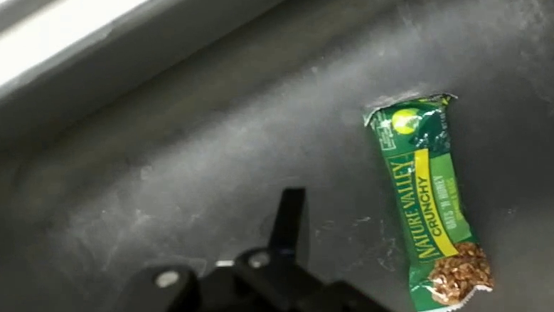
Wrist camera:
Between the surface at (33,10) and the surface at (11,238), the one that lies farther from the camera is the surface at (11,238).
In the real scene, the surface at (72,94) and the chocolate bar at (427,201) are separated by 18.4 cm, point to point.
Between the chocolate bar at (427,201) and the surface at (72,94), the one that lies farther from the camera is the chocolate bar at (427,201).
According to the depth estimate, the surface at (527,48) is 28.4 cm from the camera.
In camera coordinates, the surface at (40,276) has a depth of 31.4 cm.
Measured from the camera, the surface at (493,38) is 28.6 cm away.
